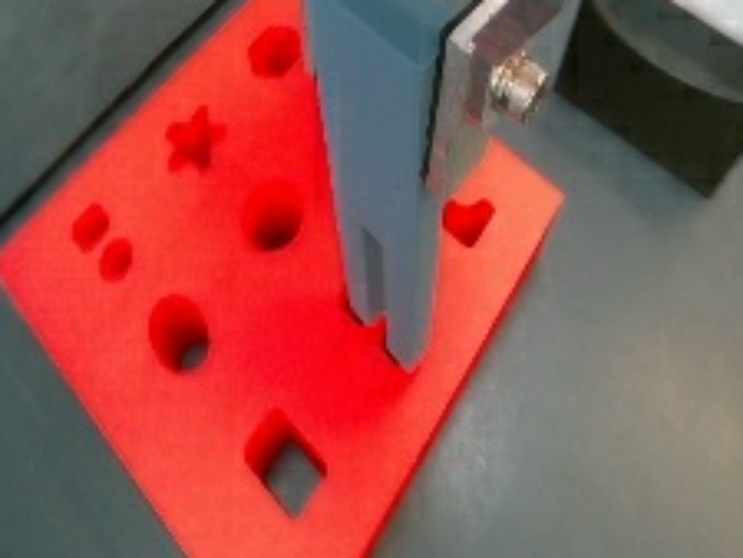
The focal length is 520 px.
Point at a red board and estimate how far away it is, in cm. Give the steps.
Position in the image: (206, 219)
Endpoints: (89, 166), (433, 434)
Apparent size = sqrt((433 - 89)^2 + (434 - 166)^2) = 436 px
Physical size ≈ 22.8 cm
Depth = focal length * physical size / apparent size = 520 * 22.8 / 436 = 27.2 cm
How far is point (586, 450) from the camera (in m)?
0.28
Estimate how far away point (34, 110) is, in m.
0.36
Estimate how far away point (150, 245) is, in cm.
28.5
